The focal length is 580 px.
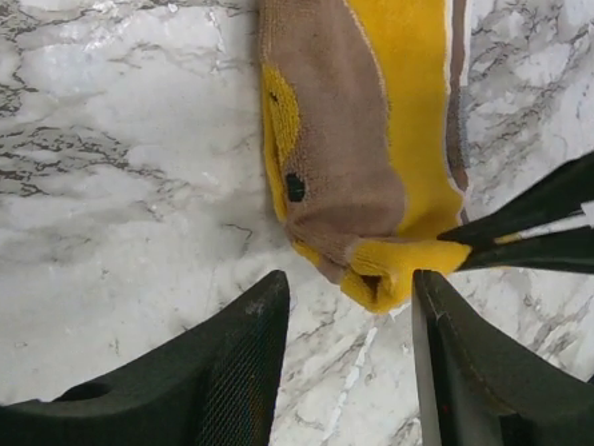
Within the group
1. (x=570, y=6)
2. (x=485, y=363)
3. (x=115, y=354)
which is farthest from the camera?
(x=570, y=6)

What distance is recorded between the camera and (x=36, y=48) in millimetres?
193

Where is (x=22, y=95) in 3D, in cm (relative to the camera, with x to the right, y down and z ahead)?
(-8.5, -4.0, 19.3)

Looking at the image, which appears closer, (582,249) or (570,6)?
(582,249)

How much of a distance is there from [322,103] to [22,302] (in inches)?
5.26

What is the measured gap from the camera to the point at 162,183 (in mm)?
226

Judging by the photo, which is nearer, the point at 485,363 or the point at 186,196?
the point at 485,363

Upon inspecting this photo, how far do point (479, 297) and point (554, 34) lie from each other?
7.58 inches

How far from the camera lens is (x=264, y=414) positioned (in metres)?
0.12

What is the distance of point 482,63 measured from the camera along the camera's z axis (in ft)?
1.10

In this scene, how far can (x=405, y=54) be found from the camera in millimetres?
277

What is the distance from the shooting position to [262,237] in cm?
25.7

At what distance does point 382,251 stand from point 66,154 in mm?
114

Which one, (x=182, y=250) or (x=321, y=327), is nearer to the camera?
(x=182, y=250)

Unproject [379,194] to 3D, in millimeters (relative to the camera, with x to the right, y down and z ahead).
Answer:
(39, -13, 266)

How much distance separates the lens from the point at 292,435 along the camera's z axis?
0.28 metres

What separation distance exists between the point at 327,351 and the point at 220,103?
0.13 m

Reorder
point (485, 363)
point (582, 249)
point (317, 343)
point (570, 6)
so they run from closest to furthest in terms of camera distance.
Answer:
point (485, 363), point (582, 249), point (317, 343), point (570, 6)

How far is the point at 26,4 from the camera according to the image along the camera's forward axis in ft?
0.62

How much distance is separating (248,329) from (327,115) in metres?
0.16

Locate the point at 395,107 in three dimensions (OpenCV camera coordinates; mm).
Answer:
(48, -56, 277)

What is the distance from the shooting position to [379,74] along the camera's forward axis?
26.8cm
